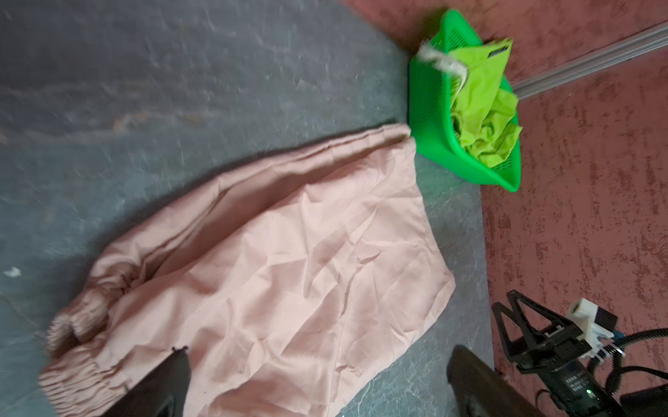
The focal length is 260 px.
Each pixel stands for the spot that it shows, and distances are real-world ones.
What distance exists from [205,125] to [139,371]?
0.211 meters

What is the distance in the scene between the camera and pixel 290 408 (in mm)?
242

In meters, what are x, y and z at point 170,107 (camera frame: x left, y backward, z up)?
(0.160, -0.249, 0.092)

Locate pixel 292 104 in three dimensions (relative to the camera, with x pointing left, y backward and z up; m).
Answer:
(0.057, -0.350, 0.130)

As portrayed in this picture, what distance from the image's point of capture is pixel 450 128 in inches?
17.46

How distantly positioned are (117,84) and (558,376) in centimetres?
61.4

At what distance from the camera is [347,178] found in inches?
13.57

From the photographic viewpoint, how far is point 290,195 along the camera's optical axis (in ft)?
0.924

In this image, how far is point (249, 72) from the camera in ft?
1.023

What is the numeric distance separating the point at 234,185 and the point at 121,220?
0.100 metres

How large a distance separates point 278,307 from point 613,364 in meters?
0.500

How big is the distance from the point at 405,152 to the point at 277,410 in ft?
1.268

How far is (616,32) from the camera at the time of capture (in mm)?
591

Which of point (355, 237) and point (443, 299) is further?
point (443, 299)

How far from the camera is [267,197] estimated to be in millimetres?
285

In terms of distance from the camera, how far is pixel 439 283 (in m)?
0.494

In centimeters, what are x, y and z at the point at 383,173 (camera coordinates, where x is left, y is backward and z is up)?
(-7.7, -41.9, 5.1)

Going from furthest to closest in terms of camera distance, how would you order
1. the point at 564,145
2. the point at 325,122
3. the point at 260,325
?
the point at 564,145, the point at 325,122, the point at 260,325

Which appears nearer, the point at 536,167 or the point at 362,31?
the point at 362,31

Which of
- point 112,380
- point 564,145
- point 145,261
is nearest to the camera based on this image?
point 112,380

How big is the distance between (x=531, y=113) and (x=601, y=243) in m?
0.347

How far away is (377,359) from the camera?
340 mm
